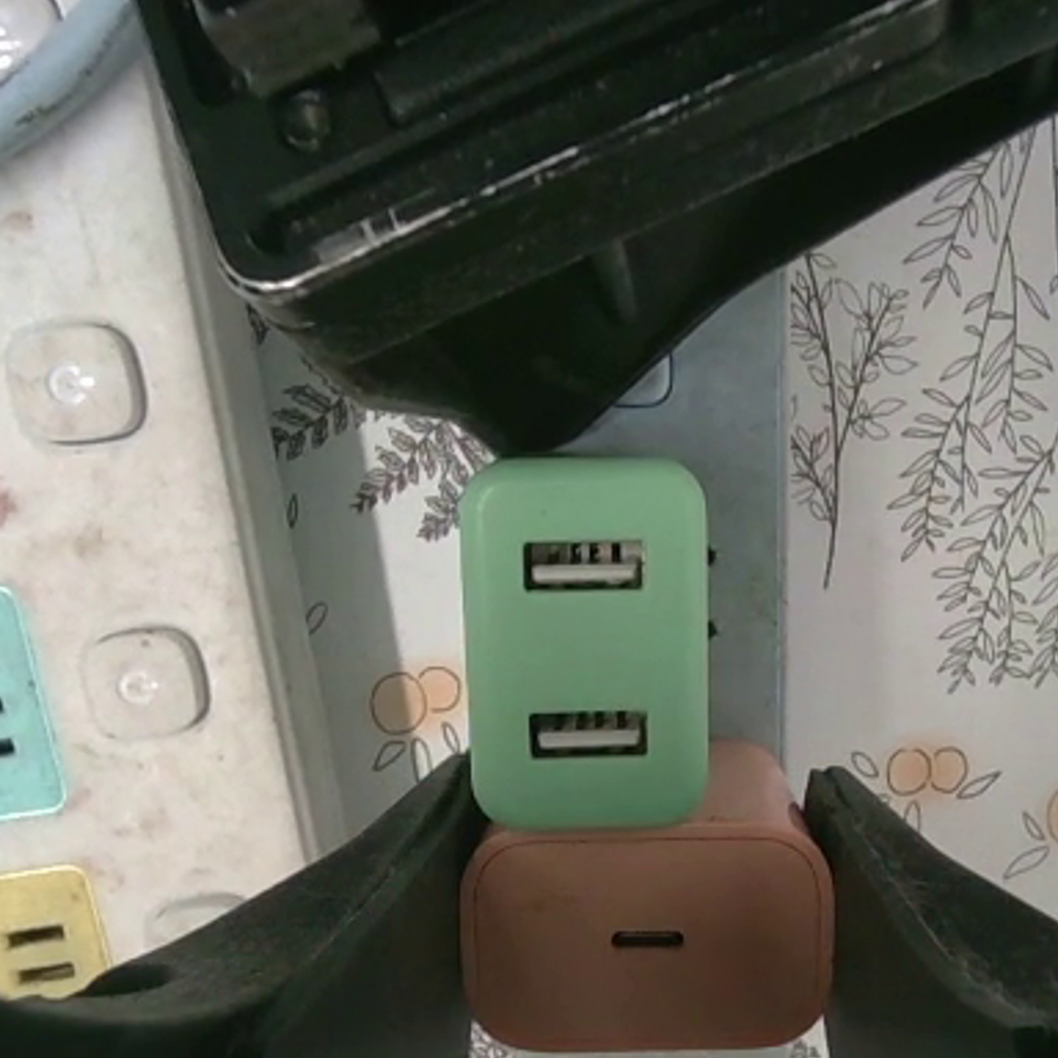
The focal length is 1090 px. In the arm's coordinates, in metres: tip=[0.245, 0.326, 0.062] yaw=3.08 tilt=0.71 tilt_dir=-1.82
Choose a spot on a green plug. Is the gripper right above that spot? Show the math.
Green plug: pixel (582, 637)
Where the gripper would land: (651, 785)
Error right in the picture ≈ -0.012 m
Error up in the picture ≈ 0.025 m
Picture right, in the arm's axes = (cos(yaw), sin(yaw)) = (cos(3.08), sin(3.08)) = (-0.998, 0.062)
Picture up, in the arm's axes = (-sin(yaw), cos(yaw)) = (-0.062, -0.998)
Move = error right * picture right + error up * picture up = -0.012 * (-0.998, 0.062) + 0.025 * (-0.062, -0.998) = (0.010, -0.026) m
Goal = tip + move = (0.245, 0.326) + (0.010, -0.026) = (0.255, 0.300) m
Distance to move = sqrt(0.010^2 + (-0.026)^2) = 0.028 m
Lined up (within 0.02 m)? 0.028 >= 0.02, so no
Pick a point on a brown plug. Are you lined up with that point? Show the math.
Brown plug: pixel (646, 954)
Where the gripper would land: (651, 785)
Error right in the picture ≈ -0.005 m
Error up in the picture ≈ -0.010 m
Picture right, in the arm's axes = (cos(yaw), sin(yaw)) = (cos(3.08), sin(3.08)) = (-0.998, 0.062)
Picture up, in the arm's axes = (-sin(yaw), cos(yaw)) = (-0.062, -0.998)
Move = error right * picture right + error up * picture up = -0.005 * (-0.998, 0.062) + (-0.010) * (-0.062, -0.998) = (0.006, 0.010) m
Goal = tip + move = (0.245, 0.326) + (0.006, 0.010) = (0.251, 0.336) m
Distance to move = sqrt(0.006^2 + 0.010^2) = 0.012 m
Lined up (within 0.02 m)? 0.012 < 0.02, so yes
